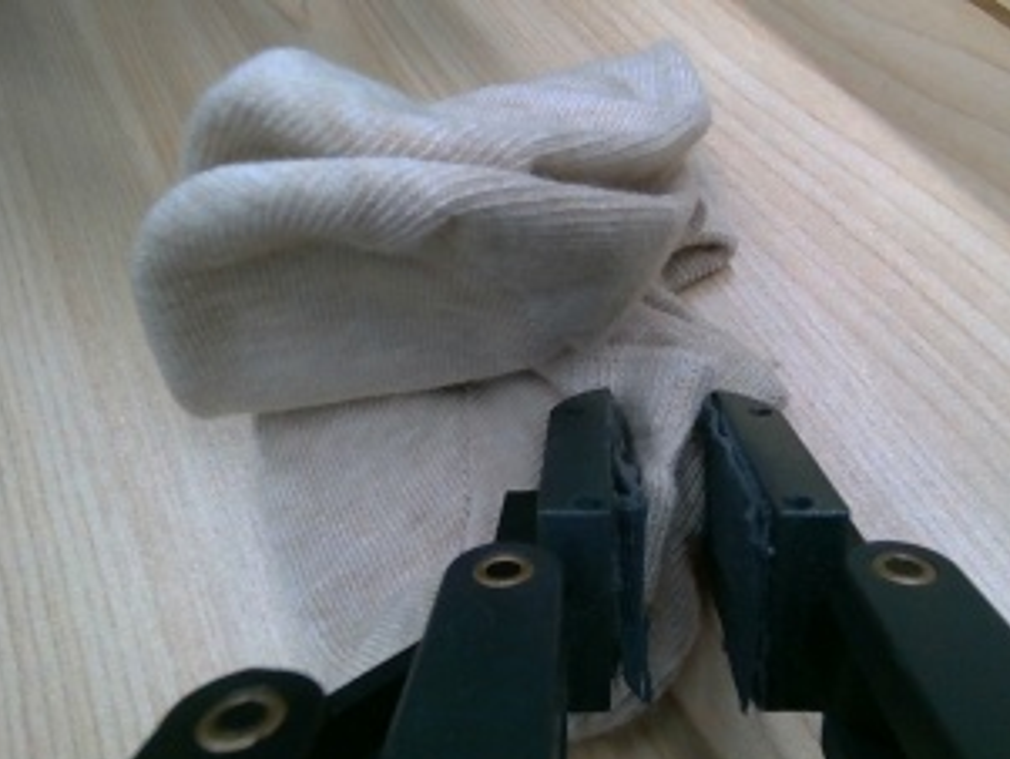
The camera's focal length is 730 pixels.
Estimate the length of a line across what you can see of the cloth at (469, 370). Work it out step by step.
Physical size ~ 8.3 cm
Edge pixels: (167, 376), (767, 365)
Size in the image = sqrt((767 - 167)**2 + (376 - 365)**2) = 600 px
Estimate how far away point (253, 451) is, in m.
0.114
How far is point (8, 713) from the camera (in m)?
0.105
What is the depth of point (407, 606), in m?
0.093
